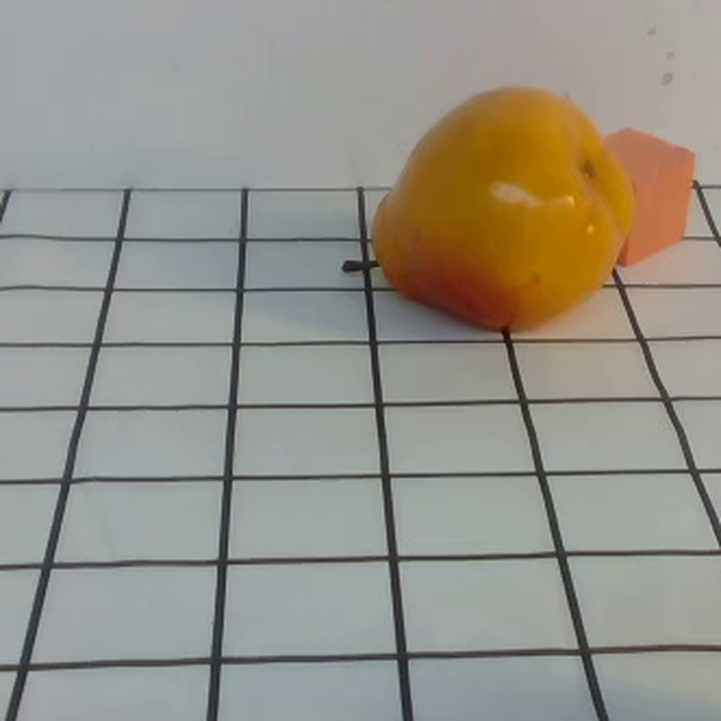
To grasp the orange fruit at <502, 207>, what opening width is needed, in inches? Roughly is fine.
about 3 in

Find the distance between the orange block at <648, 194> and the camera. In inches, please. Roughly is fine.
about 20 in

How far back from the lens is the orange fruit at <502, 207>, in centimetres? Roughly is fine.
about 44 cm

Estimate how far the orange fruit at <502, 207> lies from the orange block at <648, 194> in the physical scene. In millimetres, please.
about 93 mm

